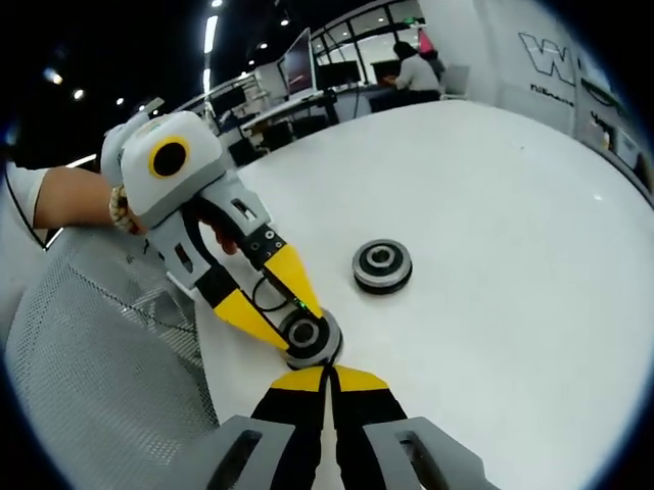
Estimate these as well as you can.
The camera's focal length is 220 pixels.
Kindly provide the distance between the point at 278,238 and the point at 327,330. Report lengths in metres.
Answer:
Roughly 0.064 metres.
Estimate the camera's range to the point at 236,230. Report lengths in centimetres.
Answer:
Roughly 13.1 centimetres.
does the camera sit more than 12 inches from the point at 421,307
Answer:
No.
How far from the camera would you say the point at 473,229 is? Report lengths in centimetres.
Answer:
Roughly 16.5 centimetres.
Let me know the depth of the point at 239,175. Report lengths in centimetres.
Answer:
Roughly 45.8 centimetres.
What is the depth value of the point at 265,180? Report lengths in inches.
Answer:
Roughly 14.7 inches.
